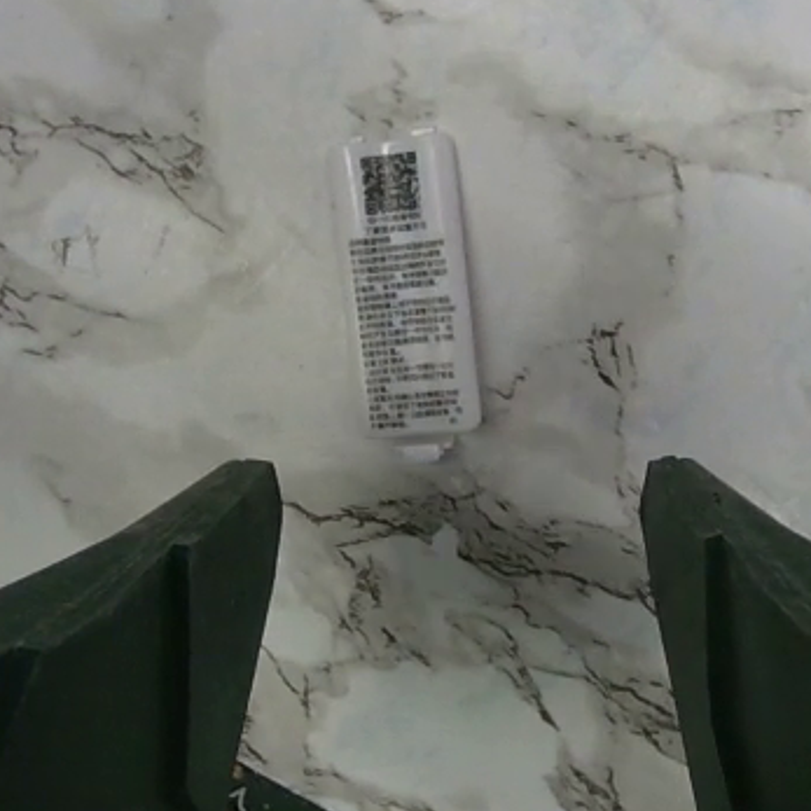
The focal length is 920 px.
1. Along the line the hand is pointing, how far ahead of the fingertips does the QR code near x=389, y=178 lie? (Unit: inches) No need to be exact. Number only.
2
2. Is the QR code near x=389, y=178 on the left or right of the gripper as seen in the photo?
left
